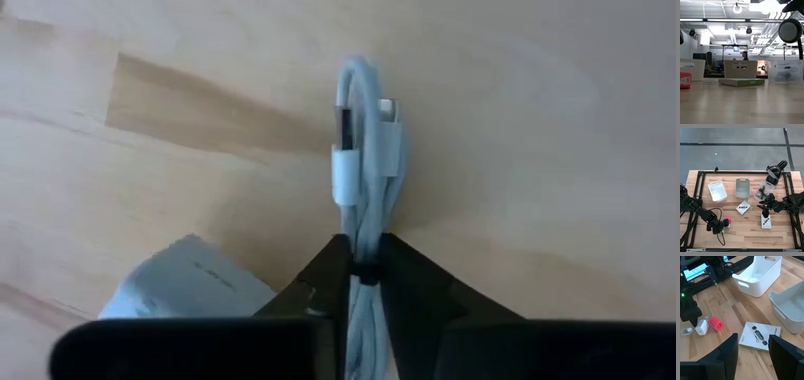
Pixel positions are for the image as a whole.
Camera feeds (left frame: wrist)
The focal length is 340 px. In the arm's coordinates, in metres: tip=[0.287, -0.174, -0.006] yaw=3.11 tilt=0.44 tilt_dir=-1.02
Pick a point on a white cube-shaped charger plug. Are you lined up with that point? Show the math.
White cube-shaped charger plug: pixel (186, 284)
Where the gripper would land: (372, 252)
Error right in the picture: about -0.049 m
Error up in the picture: about -0.007 m
Picture right, in the arm's axes = (cos(yaw), sin(yaw)) = (cos(3.11), sin(3.11)) = (-1.000, 0.032)
Picture up, in the arm's axes = (-sin(yaw), cos(yaw)) = (-0.032, -1.000)
Move = error right * picture right + error up * picture up = -0.049 * (-1.000, 0.032) + (-0.007) * (-0.032, -1.000) = (0.049, 0.005) m
Target = tip + move = (0.287, -0.174) + (0.049, 0.005) = (0.336, -0.169) m
Distance to move = sqrt(0.049^2 + 0.005^2) = 0.049 m
Lined up (within 0.02 m)? 0.049 >= 0.02, so no
